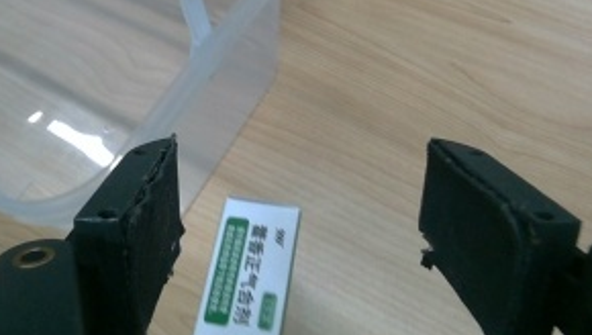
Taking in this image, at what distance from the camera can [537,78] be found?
1.003 ft

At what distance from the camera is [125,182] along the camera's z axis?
0.259ft

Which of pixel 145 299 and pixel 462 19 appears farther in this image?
pixel 462 19

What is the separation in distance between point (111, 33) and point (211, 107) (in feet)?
0.47

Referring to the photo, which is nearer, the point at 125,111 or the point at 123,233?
the point at 123,233

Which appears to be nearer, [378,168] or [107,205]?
[107,205]

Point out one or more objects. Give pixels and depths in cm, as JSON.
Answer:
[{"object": "carton", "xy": [243, 299], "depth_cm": 14.6}]

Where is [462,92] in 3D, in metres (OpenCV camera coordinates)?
(0.109, -0.049, 0.298)

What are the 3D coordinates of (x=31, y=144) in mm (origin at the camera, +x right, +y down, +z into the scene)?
(-167, -15, 267)

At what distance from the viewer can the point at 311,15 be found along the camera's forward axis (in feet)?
1.06

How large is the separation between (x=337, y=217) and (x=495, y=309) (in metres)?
0.18

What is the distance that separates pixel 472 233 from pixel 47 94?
28.7 centimetres

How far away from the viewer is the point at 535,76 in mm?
306

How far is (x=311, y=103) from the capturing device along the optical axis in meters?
0.29

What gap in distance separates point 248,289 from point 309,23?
0.740ft

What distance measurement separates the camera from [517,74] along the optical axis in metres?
0.31

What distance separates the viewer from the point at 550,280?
0.07 m

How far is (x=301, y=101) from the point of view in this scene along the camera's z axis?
0.951ft
